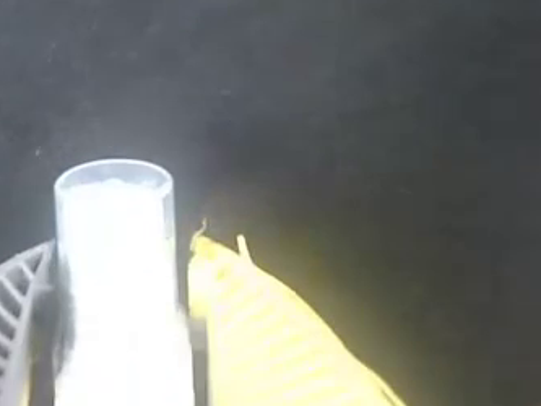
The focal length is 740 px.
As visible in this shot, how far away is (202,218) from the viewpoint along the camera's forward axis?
0.177 metres

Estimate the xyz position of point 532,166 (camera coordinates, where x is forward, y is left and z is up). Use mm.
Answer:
(190, -62, 9)

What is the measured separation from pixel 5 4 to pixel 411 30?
0.290 feet

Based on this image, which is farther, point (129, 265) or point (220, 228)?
point (220, 228)

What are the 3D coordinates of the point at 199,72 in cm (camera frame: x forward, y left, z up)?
(16.2, 1.6, 2.9)

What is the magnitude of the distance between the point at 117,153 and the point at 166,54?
0.026 m

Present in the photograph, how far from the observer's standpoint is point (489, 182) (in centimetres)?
18.9

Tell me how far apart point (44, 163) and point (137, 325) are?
0.057m

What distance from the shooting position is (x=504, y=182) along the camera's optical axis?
0.624 ft

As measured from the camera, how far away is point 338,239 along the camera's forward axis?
188 millimetres

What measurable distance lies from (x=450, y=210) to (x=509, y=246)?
0.77 inches

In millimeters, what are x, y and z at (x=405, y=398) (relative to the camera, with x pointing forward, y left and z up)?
(211, -36, -53)

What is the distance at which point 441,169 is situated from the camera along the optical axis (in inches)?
7.30

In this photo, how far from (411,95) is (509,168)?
32 millimetres

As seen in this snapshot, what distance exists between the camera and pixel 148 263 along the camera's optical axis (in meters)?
0.124

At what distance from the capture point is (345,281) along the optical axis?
193 mm

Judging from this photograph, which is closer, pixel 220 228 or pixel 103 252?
pixel 103 252

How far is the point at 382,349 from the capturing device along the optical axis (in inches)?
8.02

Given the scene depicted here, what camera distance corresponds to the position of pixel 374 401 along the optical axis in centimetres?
10.1

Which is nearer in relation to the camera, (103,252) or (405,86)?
(103,252)
